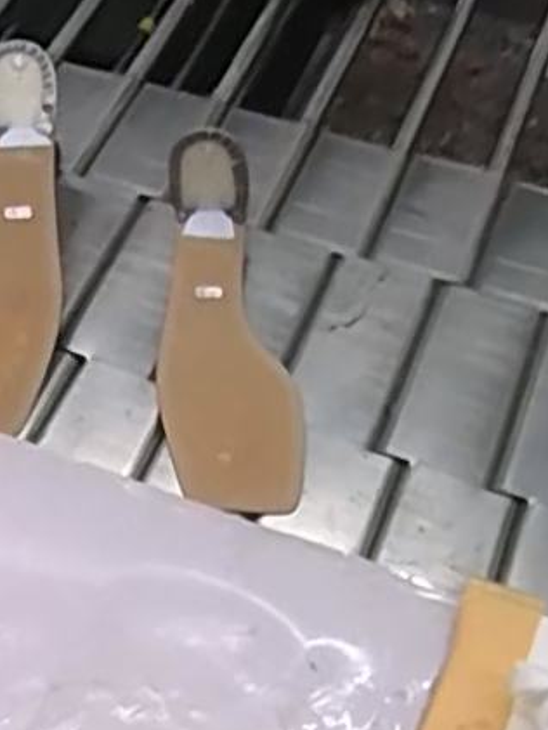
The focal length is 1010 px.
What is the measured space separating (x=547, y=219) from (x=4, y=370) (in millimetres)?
340

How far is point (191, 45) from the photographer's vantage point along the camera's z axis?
1032 millimetres

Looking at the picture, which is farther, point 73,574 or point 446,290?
point 446,290

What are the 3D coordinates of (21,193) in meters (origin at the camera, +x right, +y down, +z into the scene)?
(-0.145, -0.098, 0.585)

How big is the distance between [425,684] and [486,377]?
21.0 cm

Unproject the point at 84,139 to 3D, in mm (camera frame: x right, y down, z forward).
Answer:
(-125, -147, 674)

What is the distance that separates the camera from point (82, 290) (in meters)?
0.604

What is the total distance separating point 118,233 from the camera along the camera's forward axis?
0.632 metres

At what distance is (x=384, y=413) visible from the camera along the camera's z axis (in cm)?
56.0

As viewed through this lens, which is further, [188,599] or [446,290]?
[446,290]

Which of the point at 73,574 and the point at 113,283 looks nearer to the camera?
the point at 73,574

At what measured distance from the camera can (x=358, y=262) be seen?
621mm

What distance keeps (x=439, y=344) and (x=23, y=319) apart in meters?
0.236

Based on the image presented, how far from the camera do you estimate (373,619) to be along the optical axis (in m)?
0.440

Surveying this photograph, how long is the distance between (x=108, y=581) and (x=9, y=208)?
241mm

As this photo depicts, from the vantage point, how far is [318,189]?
0.658 metres

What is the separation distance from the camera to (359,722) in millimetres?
405

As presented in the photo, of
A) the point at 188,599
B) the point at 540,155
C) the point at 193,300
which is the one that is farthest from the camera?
the point at 540,155

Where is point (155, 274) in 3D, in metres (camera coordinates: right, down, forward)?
(-0.071, -0.053, 0.606)

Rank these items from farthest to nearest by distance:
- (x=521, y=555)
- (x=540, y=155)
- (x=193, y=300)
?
(x=540, y=155), (x=193, y=300), (x=521, y=555)

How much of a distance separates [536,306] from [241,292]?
0.173 m

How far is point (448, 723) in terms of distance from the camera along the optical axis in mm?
408

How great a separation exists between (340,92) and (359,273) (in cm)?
37.4
